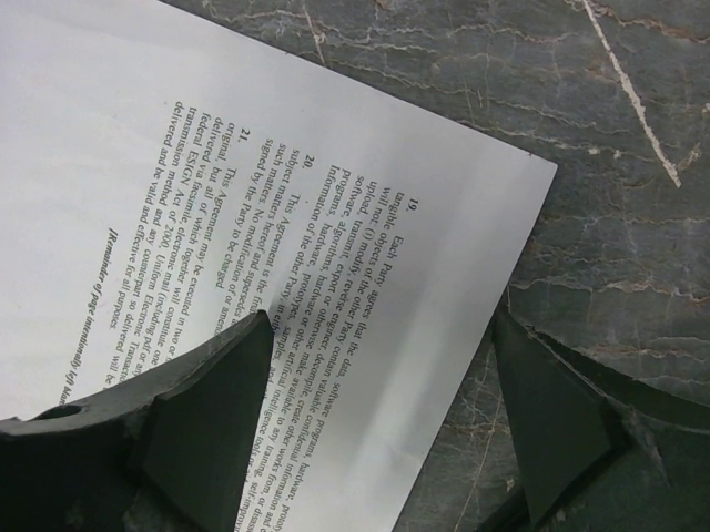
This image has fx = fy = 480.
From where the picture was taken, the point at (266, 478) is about 0.17 m away.
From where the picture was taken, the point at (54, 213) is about 0.16 m away.
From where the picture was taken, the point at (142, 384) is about 0.09 m away.
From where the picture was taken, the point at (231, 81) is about 0.15 m away.
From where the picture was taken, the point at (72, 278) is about 0.17 m away.
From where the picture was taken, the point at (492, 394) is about 0.15 m away.
